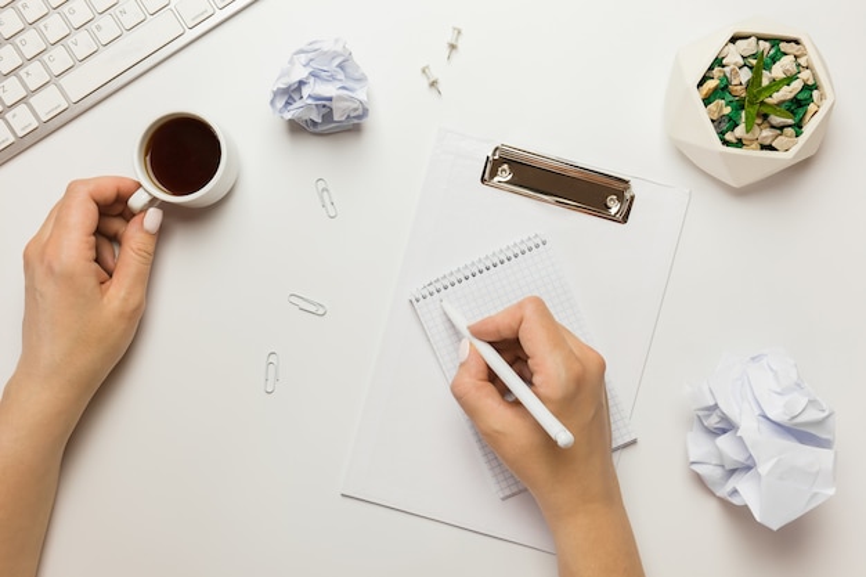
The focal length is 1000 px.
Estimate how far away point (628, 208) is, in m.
0.661
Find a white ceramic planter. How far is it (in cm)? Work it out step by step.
Pixel: (700, 126)
Edges: (664, 118), (834, 98)
Size in pixels = √((834 − 664)² + (118 − 98)²) = 171 px
Physical size ≈ 10.8 cm
Depth = focal length × physical size / size in pixels = 1000 × 10.8 / 171 = 63.2 cm
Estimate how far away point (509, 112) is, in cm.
66.1
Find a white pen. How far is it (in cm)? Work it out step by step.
Pixel: (512, 381)
Edges: (441, 302), (570, 446)
Size in pixels = √((570 − 441)² + (446 − 302)²) = 193 px
Physical size ≈ 11.6 cm
Depth = focal length × physical size / size in pixels = 1000 × 11.6 / 193 = 60.1 cm
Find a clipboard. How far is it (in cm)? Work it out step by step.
Pixel: (411, 375)
Edges: (390, 504), (602, 172)
Size in pixels = √((602 − 390)² + (504 − 172)²) = 394 px
Physical size ≈ 26.2 cm
Depth = focal length × physical size / size in pixels = 1000 × 26.2 / 394 = 66.5 cm
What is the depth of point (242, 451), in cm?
66.4
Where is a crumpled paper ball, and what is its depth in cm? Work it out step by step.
Pixel: (762, 437)
Edges: (726, 356), (798, 516)
Size in pixels = √((798 − 726)² + (516 − 356)²) = 175 px
Physical size ≈ 11.1 cm
Depth = focal length × physical size / size in pixels = 1000 × 11.1 / 175 = 63.4 cm
